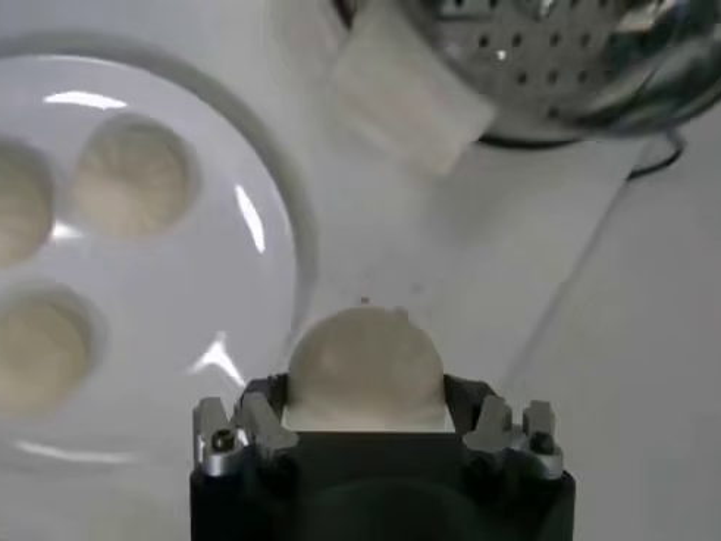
[request] camera to the spot at pixel (41, 397) longer than camera to the spot at pixel (602, 512)?
A: Yes B: No
[reply] B
[request] Roughly how far is the spot at pixel (253, 184) from the spot at pixel (41, 397) in the actual scene?
A: 25.9 centimetres B: 12.6 centimetres
[reply] A
[request] What is the depth value of the spot at pixel (253, 184)?
A: 41.4 centimetres B: 65.9 centimetres
[reply] A
[request] Estimate how far from the lens the spot at pixel (582, 400) is.
A: 60.9 centimetres B: 30.2 centimetres C: 122.6 centimetres D: 15.0 centimetres
[reply] A
[request] Tell me the distance from the viewpoint to the spot at pixel (596, 163).
A: 116.4 centimetres B: 56.3 centimetres
[reply] B
[request] the spot at pixel (395, 171) further than 30 centimetres from cam
A: Yes B: No
[reply] A
[request] Estimate the camera's range to the spot at pixel (141, 390).
A: 79.5 centimetres B: 43.6 centimetres C: 144.9 centimetres
[reply] B
